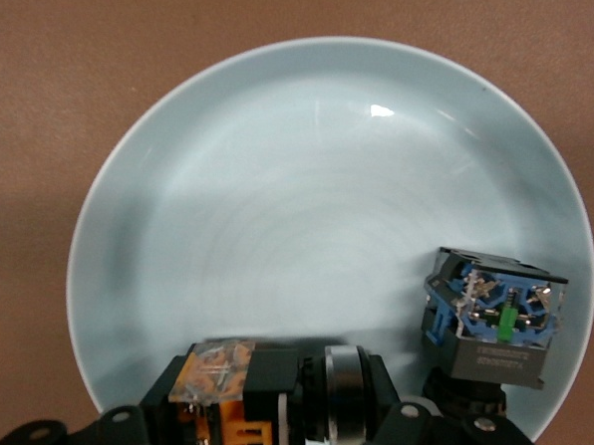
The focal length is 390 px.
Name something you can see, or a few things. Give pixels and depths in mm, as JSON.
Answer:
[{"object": "blue-and-green switch", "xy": [493, 321], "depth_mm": 124}, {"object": "light blue plate", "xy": [310, 210], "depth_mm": 146}, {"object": "orange switch", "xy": [243, 399], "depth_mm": 117}]

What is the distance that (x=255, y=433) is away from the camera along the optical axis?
11.9 centimetres

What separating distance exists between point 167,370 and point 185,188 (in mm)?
68

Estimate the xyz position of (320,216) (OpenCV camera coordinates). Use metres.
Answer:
(0.009, -0.002, 0.146)

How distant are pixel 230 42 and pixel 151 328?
4.38 inches

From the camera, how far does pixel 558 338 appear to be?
141 millimetres

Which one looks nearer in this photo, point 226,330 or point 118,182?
point 118,182

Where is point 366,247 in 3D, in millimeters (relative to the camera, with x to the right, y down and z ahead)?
(27, 10, 148)

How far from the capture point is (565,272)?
13.8cm

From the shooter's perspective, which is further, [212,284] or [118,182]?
[212,284]

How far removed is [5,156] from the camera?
0.142 meters

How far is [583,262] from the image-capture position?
132mm

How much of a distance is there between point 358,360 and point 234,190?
74 mm

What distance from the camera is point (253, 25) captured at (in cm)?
13.5

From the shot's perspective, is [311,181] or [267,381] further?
[311,181]

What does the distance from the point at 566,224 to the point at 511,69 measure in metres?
0.059

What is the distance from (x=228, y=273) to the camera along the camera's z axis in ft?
0.491

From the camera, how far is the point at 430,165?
142 millimetres
